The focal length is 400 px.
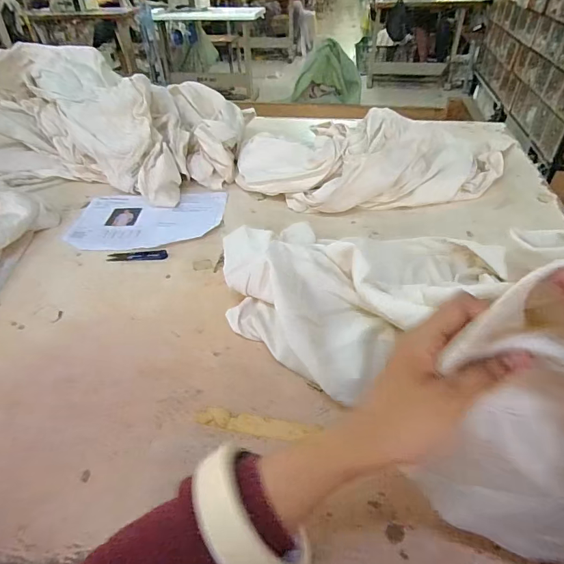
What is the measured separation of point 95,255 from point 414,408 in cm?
62.1

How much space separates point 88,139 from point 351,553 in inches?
33.03

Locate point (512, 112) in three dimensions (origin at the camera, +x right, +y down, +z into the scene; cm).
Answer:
(140.8, -103.9, 241.5)

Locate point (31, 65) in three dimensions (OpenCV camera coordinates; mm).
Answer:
(-617, -534, 949)

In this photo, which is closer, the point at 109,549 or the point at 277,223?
the point at 109,549

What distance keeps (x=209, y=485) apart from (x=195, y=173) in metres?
0.723

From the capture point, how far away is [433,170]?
0.786 meters

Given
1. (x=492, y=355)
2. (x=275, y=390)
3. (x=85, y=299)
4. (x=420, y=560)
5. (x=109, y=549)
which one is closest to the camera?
(x=492, y=355)

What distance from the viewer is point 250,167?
0.819m

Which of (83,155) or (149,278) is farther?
(83,155)

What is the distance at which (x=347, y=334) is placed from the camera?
48.4 centimetres

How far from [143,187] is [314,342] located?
52.4 cm

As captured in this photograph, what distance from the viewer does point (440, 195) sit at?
0.786 meters

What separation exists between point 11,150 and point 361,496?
0.988 meters

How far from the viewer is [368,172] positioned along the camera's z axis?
2.382ft

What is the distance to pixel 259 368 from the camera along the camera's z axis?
508mm

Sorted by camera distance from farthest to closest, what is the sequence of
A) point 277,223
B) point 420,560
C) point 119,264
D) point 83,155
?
point 83,155, point 277,223, point 119,264, point 420,560

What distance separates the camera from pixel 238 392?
488 mm

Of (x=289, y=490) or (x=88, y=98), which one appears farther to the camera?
(x=88, y=98)

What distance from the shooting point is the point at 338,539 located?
14.43 inches

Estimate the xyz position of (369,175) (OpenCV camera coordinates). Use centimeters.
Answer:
(16.2, -19.8, 73.0)

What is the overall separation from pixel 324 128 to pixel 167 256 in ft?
1.274

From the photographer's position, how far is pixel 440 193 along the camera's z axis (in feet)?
2.573
